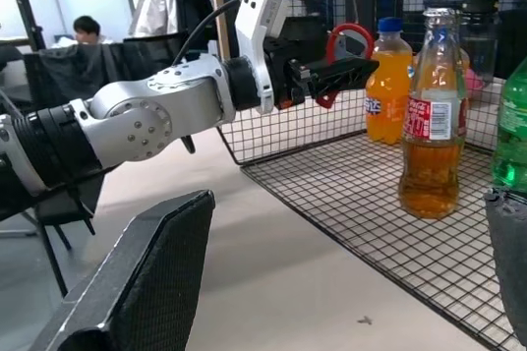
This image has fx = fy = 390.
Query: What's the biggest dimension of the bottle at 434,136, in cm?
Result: About 17.2 centimeters
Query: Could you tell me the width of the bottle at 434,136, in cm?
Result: About 4.5 centimeters
